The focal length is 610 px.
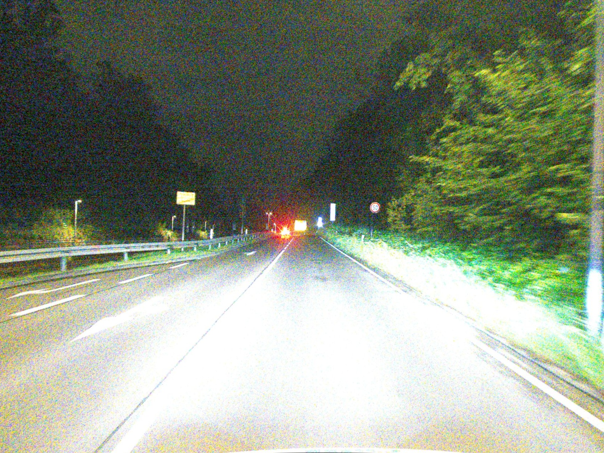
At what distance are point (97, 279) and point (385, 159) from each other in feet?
82.0

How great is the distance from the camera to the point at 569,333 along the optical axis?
23.9ft

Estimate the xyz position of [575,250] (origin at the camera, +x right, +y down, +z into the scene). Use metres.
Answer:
(4.63, 0.38, 10.20)

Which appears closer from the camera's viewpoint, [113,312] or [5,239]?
[113,312]

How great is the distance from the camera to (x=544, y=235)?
1172 centimetres

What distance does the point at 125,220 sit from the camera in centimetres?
6628

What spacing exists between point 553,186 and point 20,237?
38.7 metres

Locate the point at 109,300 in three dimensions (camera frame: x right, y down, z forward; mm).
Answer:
(-4023, 1481, 12910)

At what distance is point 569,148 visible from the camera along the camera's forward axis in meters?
10.7

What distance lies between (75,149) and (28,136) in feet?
16.9

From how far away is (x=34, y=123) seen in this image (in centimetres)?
6106

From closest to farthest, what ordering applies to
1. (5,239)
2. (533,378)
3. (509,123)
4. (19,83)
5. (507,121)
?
(533,378)
(509,123)
(507,121)
(5,239)
(19,83)

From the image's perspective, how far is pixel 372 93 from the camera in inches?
1784

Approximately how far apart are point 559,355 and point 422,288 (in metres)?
7.51

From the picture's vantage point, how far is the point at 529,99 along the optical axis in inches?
527

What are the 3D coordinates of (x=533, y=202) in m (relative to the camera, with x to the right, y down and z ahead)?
(4.15, -0.41, 10.76)

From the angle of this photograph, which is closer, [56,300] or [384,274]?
[56,300]

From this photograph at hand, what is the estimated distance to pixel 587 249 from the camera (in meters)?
9.69

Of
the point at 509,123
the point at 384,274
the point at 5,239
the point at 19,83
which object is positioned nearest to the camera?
the point at 509,123

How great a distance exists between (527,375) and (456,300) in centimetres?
529

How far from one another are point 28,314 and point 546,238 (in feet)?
31.2

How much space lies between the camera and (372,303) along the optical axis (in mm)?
12317

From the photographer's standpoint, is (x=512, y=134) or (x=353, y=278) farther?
(x=353, y=278)
